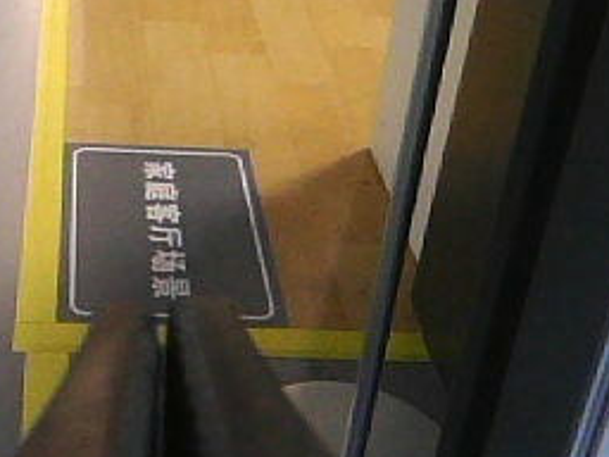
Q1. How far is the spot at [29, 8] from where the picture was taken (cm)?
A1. 232.4cm

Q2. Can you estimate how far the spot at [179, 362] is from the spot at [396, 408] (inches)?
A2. 54.1in

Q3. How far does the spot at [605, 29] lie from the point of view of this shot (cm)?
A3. 43.9cm

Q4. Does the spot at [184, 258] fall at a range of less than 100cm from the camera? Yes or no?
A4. No

